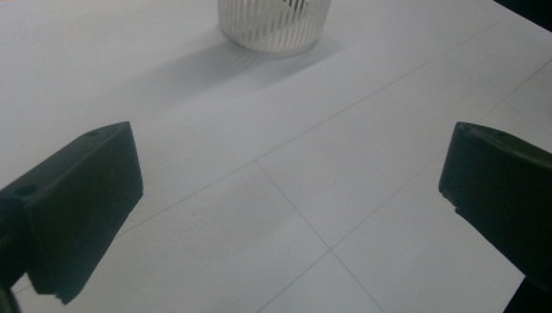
| point column 530, row 74 depth value (inches) | 16.3 |
| depth reading for point column 436, row 95 (inches) | 13.8 |
| point column 390, row 97 / point column 436, row 95 distance (inches) | 2.4 |
| depth to point column 260, row 203 (inches) | 9.2 |
| viewer distance to point column 517, row 104 (inches) | 14.6 |
